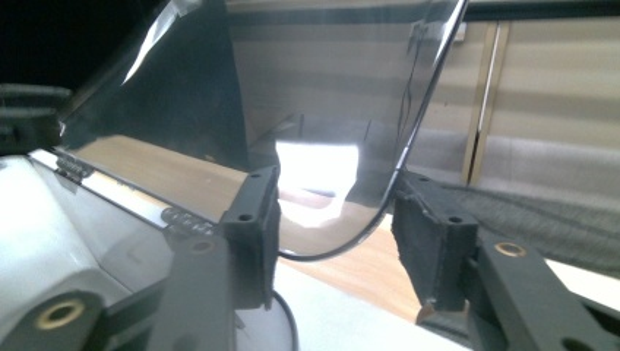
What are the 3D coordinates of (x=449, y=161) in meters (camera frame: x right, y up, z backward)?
(0.639, 0.064, -1.435)

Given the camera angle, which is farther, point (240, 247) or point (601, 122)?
point (601, 122)

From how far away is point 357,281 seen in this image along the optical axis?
236 mm

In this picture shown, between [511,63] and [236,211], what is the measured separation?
1.216m

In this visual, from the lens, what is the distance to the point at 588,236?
41.98 inches

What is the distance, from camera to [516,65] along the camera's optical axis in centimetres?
101.6

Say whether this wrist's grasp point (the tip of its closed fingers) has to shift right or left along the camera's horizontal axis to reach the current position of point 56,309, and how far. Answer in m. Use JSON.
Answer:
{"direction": "left", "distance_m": 0.053}

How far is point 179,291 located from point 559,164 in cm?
151.6

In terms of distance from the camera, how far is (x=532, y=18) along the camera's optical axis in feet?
2.148

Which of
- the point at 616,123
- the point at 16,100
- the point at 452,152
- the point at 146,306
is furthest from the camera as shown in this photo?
the point at 452,152

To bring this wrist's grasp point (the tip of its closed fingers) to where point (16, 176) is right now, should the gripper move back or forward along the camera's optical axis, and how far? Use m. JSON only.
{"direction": "forward", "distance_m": 0.277}

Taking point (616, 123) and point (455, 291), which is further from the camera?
point (616, 123)

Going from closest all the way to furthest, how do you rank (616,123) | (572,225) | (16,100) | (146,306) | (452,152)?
(146,306)
(16,100)
(616,123)
(572,225)
(452,152)

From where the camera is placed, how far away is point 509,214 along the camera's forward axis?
3.895ft

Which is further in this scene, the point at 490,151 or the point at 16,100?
the point at 490,151

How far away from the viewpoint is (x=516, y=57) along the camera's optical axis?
1005 mm

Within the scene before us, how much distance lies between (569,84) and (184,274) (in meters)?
1.270

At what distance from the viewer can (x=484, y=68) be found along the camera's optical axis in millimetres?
1059

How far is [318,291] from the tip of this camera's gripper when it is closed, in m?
0.112

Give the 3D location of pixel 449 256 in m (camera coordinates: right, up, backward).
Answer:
(0.033, -0.019, -0.073)

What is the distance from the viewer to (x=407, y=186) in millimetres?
93

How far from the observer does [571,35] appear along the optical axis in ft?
2.993

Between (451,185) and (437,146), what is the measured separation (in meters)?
0.208

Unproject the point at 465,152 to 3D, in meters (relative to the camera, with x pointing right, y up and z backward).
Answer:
(0.629, 0.091, -1.266)

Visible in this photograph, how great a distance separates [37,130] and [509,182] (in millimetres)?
1532

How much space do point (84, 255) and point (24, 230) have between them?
97mm

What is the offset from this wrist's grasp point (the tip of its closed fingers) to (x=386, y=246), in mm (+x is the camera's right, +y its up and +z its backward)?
(54, -49, -146)
